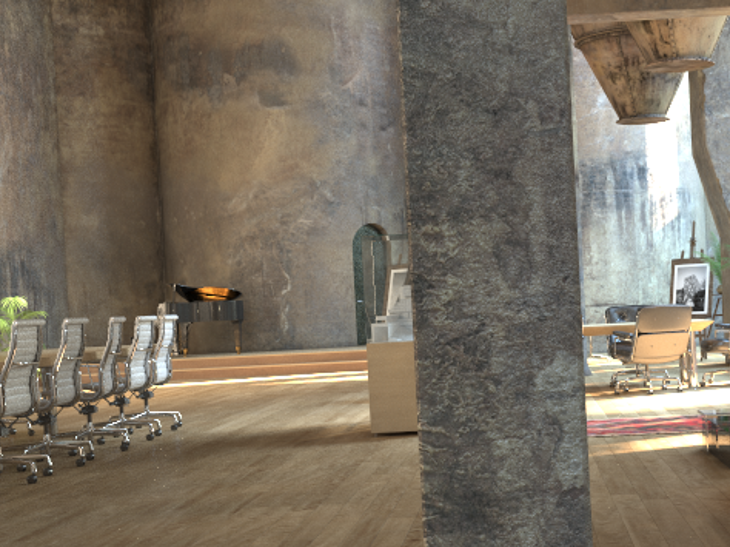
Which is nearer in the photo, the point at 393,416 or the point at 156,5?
the point at 393,416

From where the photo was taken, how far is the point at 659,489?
6.65 metres

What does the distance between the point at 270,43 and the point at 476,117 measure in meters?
22.0

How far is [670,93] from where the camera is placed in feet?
66.1

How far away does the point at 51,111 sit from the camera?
2554cm

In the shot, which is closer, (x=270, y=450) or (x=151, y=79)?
(x=270, y=450)

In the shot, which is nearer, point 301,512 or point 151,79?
point 301,512

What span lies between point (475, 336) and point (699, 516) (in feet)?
8.62

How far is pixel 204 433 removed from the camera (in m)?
11.6

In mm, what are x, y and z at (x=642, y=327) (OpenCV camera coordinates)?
(2727, 528, 13092)

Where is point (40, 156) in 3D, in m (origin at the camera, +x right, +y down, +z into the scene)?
(-5.73, -2.06, 24.81)

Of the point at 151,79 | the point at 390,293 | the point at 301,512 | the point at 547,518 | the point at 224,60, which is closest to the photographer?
the point at 547,518

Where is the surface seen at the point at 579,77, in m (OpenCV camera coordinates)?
(3.90, -3.54, 24.49)

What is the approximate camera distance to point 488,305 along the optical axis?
11.7ft

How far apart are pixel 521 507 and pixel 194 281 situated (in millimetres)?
22532

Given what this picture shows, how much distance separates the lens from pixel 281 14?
25.2 meters

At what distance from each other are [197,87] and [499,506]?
22724 millimetres

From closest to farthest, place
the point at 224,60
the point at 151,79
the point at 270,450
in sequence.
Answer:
the point at 270,450, the point at 224,60, the point at 151,79

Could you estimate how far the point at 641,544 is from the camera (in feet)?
17.0

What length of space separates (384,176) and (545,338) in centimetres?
2236

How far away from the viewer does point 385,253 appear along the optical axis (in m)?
44.0

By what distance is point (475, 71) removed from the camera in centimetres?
357

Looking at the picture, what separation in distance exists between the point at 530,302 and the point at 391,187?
73.7 ft
